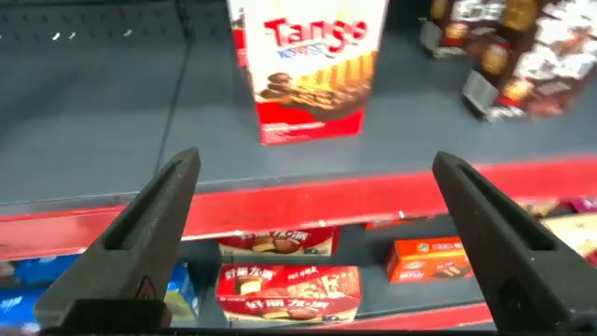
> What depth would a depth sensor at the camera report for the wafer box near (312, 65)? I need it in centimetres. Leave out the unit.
24.9
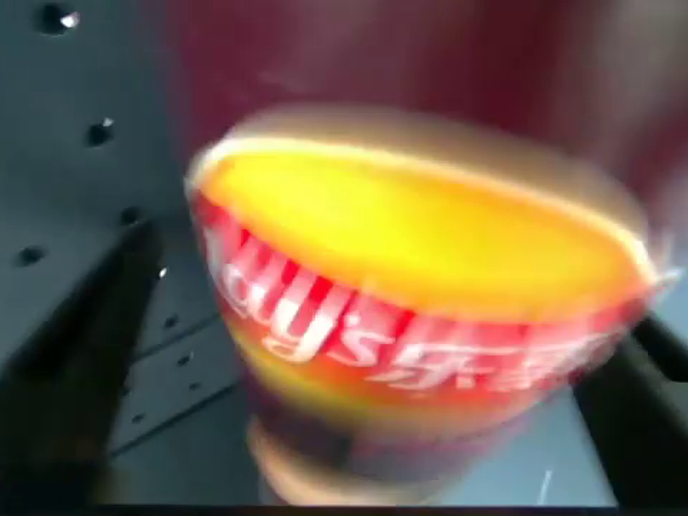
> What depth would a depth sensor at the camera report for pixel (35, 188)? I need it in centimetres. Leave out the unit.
9.3
